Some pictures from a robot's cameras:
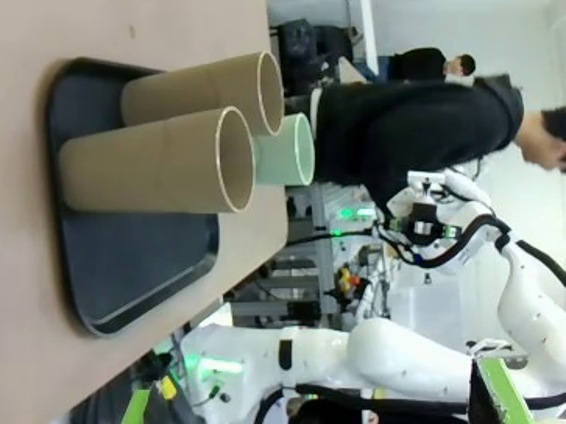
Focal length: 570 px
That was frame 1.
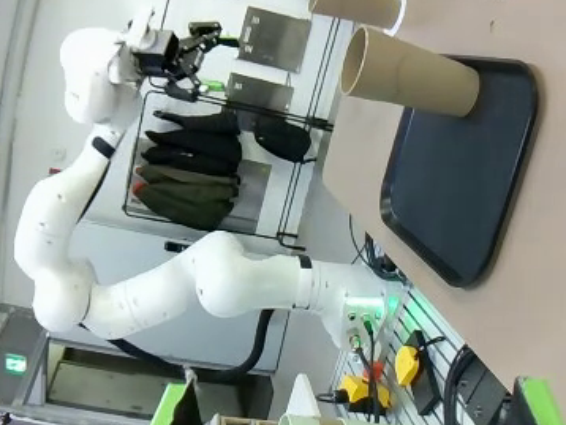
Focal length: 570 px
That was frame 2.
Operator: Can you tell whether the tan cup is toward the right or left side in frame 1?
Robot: left
